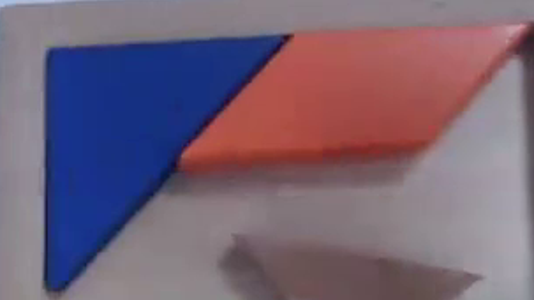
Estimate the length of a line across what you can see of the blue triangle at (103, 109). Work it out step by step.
Actual size: about 3.3 cm
Opposite edges: (46, 61), (172, 168)
Size in the image = sqrt((172 - 46)^2 + (168 - 61)^2) = 165 px
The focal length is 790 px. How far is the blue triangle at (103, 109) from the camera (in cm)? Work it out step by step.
Distance = focal length * actual size / size in the image = 790 * 3.3 / 165 = 15.8 cm
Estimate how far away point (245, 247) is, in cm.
16.0
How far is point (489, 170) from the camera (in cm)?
16.4
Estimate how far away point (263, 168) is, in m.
0.163
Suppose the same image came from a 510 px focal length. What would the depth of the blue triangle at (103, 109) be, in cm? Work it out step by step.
Distance = focal length * actual size / size in the image = 510 * 3.3 / 165 = 10.2 cm
